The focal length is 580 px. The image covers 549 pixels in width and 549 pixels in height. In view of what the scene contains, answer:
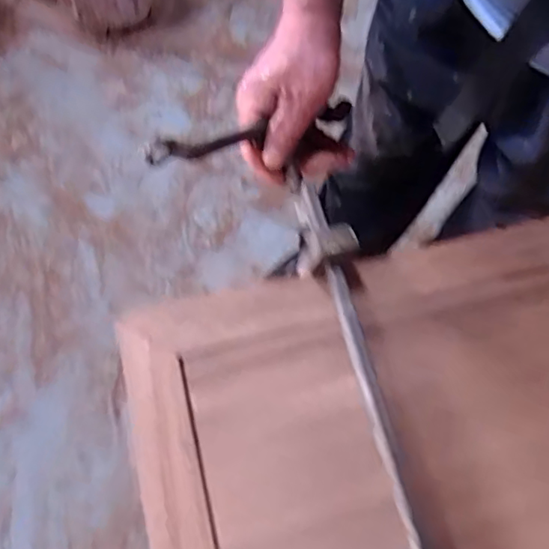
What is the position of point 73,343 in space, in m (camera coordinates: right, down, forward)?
(-0.383, 0.129, 1.110)

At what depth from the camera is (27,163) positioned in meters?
1.249

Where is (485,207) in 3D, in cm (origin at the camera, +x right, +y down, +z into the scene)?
(25.4, -8.3, 70.4)

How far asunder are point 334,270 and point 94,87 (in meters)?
1.136

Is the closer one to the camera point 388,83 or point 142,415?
point 142,415

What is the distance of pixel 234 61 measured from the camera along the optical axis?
137.9 cm

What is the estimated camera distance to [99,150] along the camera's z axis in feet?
4.174

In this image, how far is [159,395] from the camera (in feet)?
1.192

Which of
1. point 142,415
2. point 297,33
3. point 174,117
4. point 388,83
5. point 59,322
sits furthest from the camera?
point 174,117

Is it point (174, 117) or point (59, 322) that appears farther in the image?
point (174, 117)

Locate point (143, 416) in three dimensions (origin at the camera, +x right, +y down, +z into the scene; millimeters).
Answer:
(-80, 86, 359)

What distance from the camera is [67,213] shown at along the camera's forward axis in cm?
121.0

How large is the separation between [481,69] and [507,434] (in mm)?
286

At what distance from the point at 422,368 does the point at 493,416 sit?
0.170 feet

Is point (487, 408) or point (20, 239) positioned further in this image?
point (20, 239)

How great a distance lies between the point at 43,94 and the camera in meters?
1.301

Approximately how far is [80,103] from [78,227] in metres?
0.315

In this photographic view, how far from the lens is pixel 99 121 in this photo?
1.294m

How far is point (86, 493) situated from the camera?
1014 mm

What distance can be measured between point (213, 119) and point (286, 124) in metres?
0.952

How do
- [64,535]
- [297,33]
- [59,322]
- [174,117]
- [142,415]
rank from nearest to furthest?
[142,415]
[297,33]
[64,535]
[59,322]
[174,117]

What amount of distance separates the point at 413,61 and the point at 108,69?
0.933 meters

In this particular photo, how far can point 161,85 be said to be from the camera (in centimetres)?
131.7
